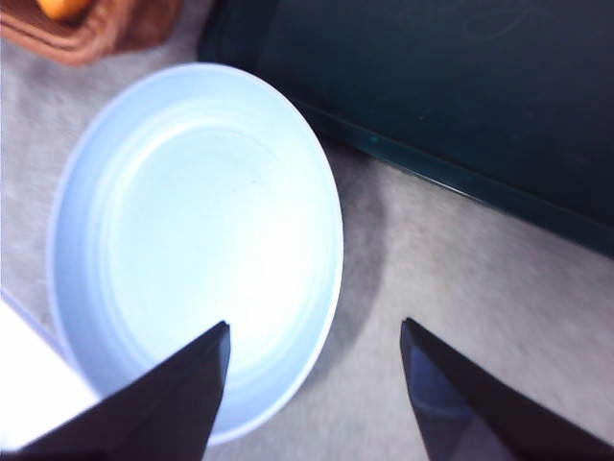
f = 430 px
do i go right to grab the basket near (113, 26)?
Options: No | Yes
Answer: No
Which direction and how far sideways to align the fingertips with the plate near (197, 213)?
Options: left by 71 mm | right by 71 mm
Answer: left by 71 mm
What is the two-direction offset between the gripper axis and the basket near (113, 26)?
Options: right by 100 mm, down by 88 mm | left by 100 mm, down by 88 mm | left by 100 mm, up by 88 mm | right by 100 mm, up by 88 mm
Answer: left by 100 mm, up by 88 mm
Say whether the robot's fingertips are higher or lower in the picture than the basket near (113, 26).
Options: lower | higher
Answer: lower
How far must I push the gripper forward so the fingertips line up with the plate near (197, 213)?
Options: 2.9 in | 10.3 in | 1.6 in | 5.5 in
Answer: 5.5 in
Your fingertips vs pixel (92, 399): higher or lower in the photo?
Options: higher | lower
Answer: higher
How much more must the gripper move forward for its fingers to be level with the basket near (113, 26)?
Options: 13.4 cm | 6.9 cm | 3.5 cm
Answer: 13.4 cm
